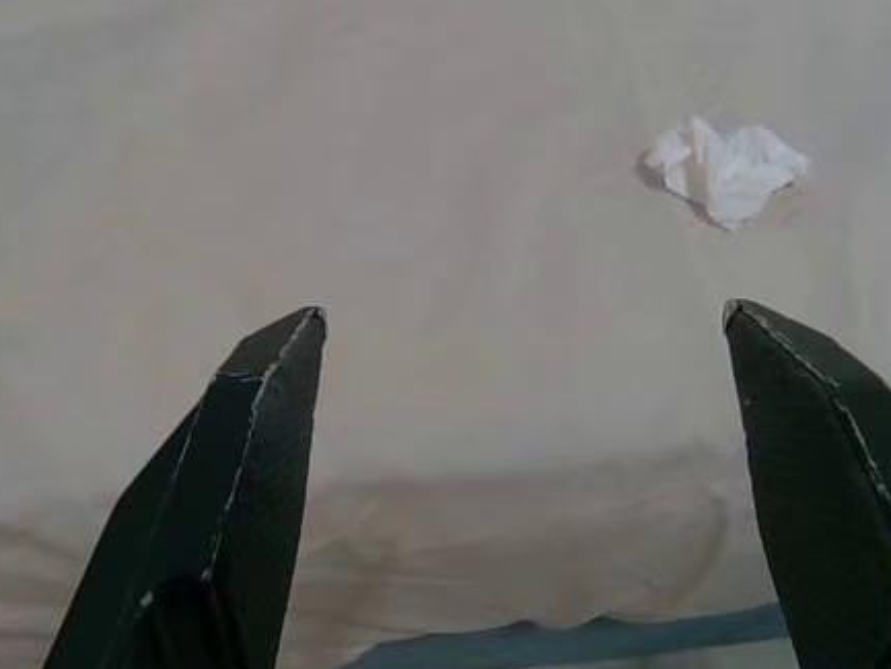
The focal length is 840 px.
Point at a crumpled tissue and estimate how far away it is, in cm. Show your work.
Location: (723, 167)
Edges: (671, 128), (771, 197)
Apparent span = √((771 - 671)² + (197 - 128)²) = 121 px
Real span ≈ 5.7 cm
Depth = focal length × real span / apparent span = 840 × 5.7 / 121 = 39.6 cm
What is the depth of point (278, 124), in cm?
41.2
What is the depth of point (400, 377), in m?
0.326
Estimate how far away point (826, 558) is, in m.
0.079
